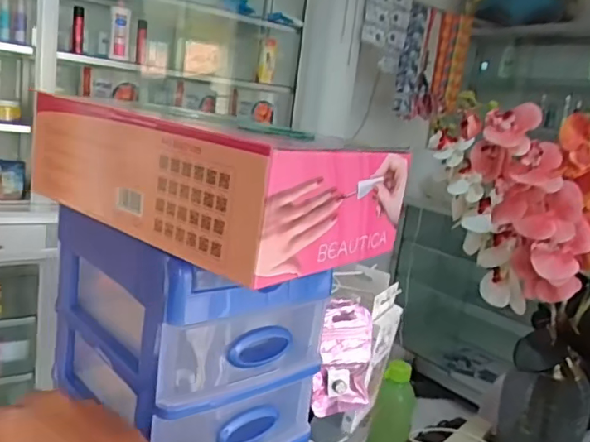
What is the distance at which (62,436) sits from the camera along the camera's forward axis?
0.254 m

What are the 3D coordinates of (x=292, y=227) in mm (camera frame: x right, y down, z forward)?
(-1, 3, 263)

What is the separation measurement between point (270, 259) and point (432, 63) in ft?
8.064

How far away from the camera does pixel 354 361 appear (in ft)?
1.606

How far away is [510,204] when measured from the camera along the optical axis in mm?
861

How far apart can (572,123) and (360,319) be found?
0.523m

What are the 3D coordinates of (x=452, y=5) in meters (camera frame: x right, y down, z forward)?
(0.765, -1.046, 2.620)

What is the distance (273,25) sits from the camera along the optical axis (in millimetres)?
2042

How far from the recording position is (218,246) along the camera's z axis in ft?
0.865

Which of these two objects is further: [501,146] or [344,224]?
[501,146]

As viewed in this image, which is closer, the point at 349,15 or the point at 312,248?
the point at 312,248

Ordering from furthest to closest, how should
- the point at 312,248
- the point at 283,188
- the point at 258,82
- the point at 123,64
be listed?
1. the point at 258,82
2. the point at 123,64
3. the point at 312,248
4. the point at 283,188

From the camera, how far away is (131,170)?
0.299m

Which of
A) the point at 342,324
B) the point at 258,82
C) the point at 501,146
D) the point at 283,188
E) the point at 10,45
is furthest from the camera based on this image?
the point at 258,82

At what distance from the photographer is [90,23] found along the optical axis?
68.19 inches

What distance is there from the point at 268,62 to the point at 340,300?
5.708 feet

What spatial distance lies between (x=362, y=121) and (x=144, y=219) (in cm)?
244.1

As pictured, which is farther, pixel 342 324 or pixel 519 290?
pixel 519 290

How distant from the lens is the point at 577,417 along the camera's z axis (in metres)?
0.930

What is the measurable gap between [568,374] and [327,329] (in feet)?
2.121

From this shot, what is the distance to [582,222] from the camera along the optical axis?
83.3cm

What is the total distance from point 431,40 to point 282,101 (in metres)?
0.826

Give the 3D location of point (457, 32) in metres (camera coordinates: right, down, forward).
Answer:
(0.763, -0.888, 2.547)
